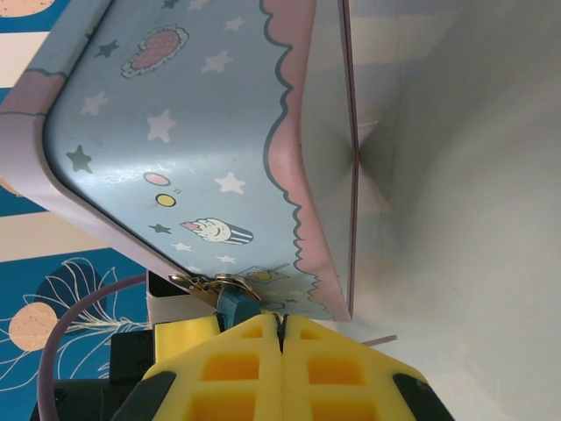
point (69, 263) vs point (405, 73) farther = point (69, 263)
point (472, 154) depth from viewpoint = 13.7 centimeters
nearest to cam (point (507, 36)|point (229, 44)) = point (229, 44)
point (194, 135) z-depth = 6.9 centimeters
